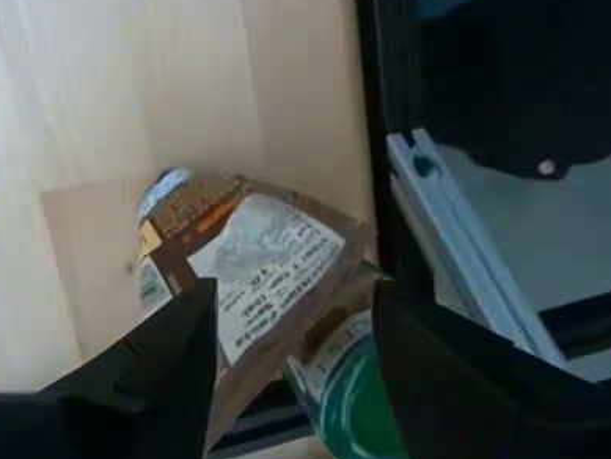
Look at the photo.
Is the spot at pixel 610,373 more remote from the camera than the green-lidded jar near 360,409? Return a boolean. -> true
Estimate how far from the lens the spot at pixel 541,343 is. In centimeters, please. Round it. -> roughly 19 cm
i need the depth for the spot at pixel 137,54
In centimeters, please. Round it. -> roughly 19 cm
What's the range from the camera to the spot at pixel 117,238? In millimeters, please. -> roughly 208 mm
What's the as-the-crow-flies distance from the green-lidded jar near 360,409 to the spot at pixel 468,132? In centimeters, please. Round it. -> roughly 16 cm
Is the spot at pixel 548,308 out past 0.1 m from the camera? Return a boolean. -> true
